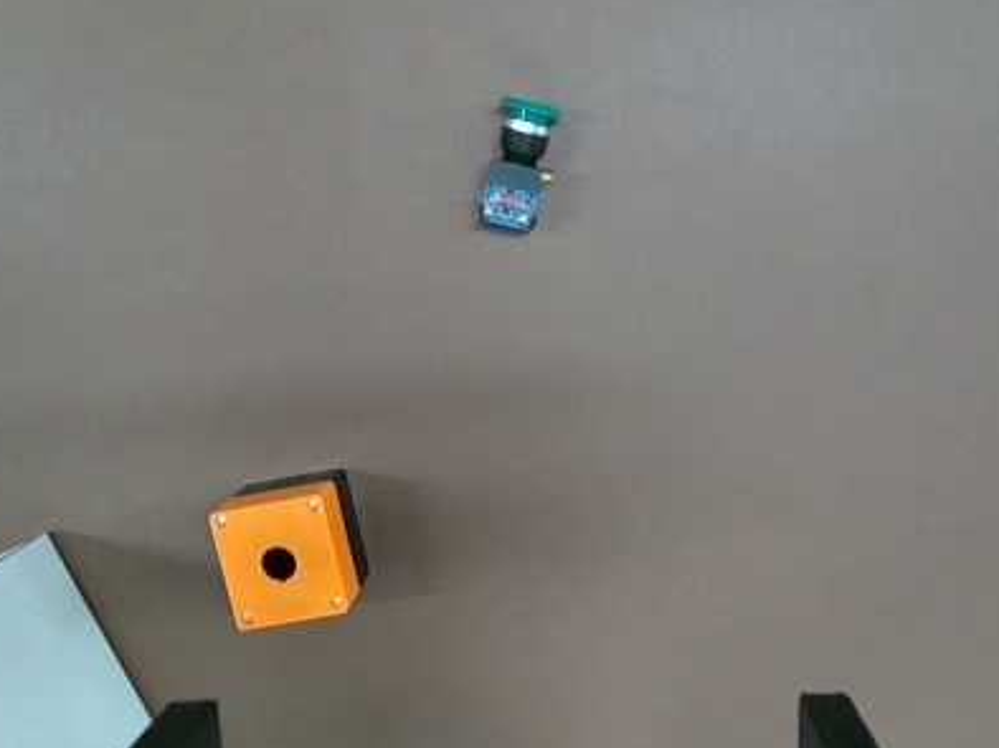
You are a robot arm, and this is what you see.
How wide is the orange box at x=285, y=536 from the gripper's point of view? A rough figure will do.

approx. 8 centimeters

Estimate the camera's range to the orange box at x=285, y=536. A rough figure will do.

approx. 60 centimeters

